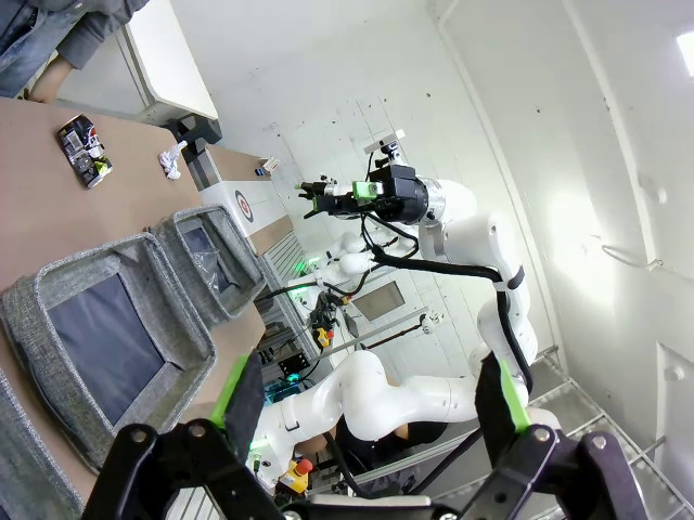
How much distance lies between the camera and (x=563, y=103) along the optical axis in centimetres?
207.7

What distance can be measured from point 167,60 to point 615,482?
1.45 metres

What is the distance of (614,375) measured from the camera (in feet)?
8.59

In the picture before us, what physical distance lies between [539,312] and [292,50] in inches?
139.04

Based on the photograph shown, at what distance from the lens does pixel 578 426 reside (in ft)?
9.57

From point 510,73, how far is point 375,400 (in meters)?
2.66

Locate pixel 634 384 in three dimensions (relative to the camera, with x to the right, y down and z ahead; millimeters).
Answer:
(2109, 881, 2310)

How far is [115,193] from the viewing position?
0.59 metres

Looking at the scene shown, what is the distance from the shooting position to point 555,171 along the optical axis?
2.54 meters

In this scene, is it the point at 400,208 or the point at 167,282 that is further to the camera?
the point at 400,208

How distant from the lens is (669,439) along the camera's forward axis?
1.91 m

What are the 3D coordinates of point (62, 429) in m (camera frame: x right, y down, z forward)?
(-0.298, 0.168, 0.302)

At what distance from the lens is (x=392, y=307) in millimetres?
2922

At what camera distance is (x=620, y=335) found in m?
2.37

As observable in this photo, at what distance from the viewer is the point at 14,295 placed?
27.6 cm

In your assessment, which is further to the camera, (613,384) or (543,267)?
(543,267)

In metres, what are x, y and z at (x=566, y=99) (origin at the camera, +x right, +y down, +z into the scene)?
(1.315, -1.022, 2.017)

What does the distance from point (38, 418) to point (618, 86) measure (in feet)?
7.67

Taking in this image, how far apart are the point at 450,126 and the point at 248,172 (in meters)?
2.00

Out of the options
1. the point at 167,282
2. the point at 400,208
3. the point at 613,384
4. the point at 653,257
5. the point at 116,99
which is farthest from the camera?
the point at 613,384

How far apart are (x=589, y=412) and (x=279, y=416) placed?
3324 mm

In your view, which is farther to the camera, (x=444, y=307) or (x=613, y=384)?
(x=444, y=307)

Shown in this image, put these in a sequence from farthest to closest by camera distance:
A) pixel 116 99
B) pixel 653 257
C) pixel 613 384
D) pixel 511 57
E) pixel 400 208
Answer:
pixel 613 384 → pixel 511 57 → pixel 653 257 → pixel 116 99 → pixel 400 208
